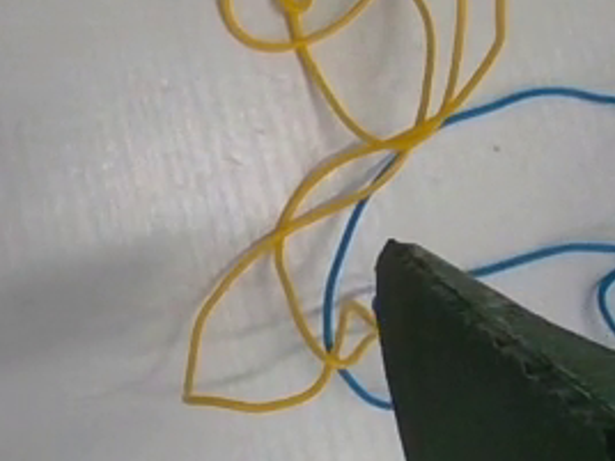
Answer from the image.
(1) distance from camera to the spot at pixel column 606, row 72? Use a full sentence.
Solution: Looking through the camera, the spot at pixel column 606, row 72 is about 27.2 cm away.
(2) Camera-to-spot at pixel column 542, row 53 range? Use a full sentence.
Solution: The camera is separated from the spot at pixel column 542, row 53 by 26.7 cm.
(3) How far is the spot at pixel column 519, row 365 from me, looking through this camera? Use a full sentence.
Solution: The range from the camera to the spot at pixel column 519, row 365 is 10.2 cm.
(4) Straight-line distance, the spot at pixel column 542, row 53 to the spot at pixel column 125, row 368? Use a full sentence.
Solution: Taking depth into account, the spot at pixel column 542, row 53 and the spot at pixel column 125, row 368 are 13.3 cm apart.
(5) Give the depth of the spot at pixel column 125, row 368 relative to the camera. Use a full sentence.
Solution: Relative to the camera, the spot at pixel column 125, row 368 sits at a depth of 23.8 cm.
(6) Give an estimate of the distance between the spot at pixel column 460, row 191 and the spot at pixel column 113, row 258. Use a full sentence.
Solution: Between the spot at pixel column 460, row 191 and the spot at pixel column 113, row 258, the distance is 8.9 cm.
(7) For the log: distance between the spot at pixel column 331, row 409 and the spot at pixel column 606, row 72? Use a full sentence.
Solution: Taking depth into account, the spot at pixel column 331, row 409 and the spot at pixel column 606, row 72 are 11.2 cm apart.
